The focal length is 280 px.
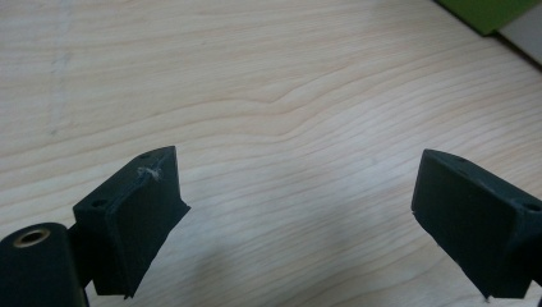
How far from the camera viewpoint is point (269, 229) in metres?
0.124

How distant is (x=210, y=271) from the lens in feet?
0.374

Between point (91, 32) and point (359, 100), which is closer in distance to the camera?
point (359, 100)

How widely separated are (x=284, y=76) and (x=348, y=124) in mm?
53

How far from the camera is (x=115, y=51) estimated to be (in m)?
0.191

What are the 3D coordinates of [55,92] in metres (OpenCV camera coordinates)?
(-0.132, -0.037, 0.168)

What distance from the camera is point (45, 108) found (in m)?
0.161

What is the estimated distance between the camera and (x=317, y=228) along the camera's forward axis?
0.124m

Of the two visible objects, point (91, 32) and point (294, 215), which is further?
point (91, 32)

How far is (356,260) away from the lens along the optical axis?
0.381 feet

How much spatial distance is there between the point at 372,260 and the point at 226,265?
0.061 m

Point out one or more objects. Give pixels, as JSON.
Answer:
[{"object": "green sleeve", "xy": [492, 12]}]

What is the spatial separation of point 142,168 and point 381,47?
18.3 cm

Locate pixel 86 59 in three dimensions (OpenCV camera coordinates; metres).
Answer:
(-0.125, -0.064, 0.186)

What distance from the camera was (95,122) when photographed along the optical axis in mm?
155

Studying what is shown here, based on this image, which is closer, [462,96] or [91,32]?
[462,96]

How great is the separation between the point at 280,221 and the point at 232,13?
174 mm

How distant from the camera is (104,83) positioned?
6.81 inches
